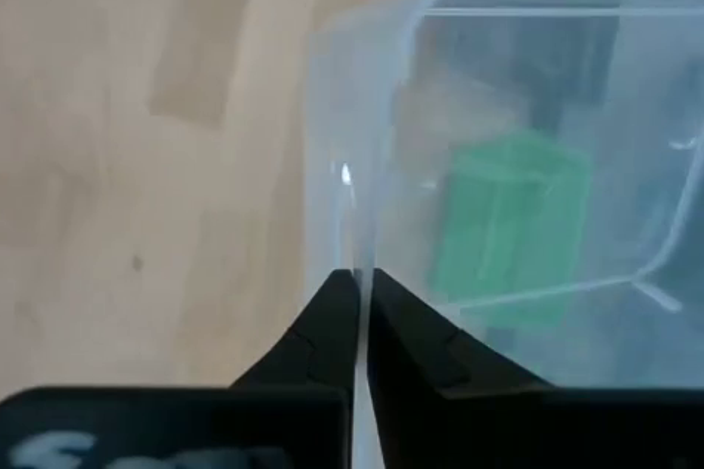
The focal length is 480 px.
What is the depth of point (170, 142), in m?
0.298
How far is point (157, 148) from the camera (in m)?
0.295
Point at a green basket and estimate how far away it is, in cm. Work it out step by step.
Pixel: (506, 225)
Edge pixels: (499, 296), (525, 130)
Span in pixels = √((525 - 499)² + (296 - 130)²) = 168 px
True span ≈ 9.6 cm
Distance from the camera = focal length · true span / span in pixels = 480 · 9.6 / 168 = 27.4 cm
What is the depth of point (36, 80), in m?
0.259
